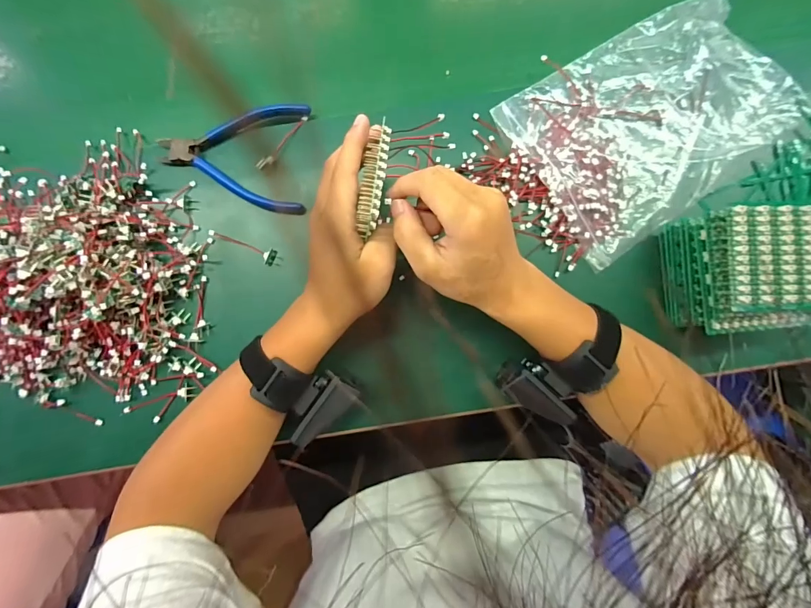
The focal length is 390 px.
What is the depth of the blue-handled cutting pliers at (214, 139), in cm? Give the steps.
Edges: (157, 141), (306, 210)
Actual size across the view ≈ 15.2 cm
Size in pixels = √((306 - 157)² + (210 - 141)²) = 164 px
Depth = focal length · actual size / size in pixels = 390 · 15.2 / 164 = 36.1 cm
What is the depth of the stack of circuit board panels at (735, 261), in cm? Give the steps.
Edges: (660, 269), (810, 269)
Actual size across the view ≈ 12.4 cm
Size in pixels = 810 - 660 = 150 px
Depth = focal length · actual size / size in pixels = 390 · 12.4 / 150 = 32.2 cm
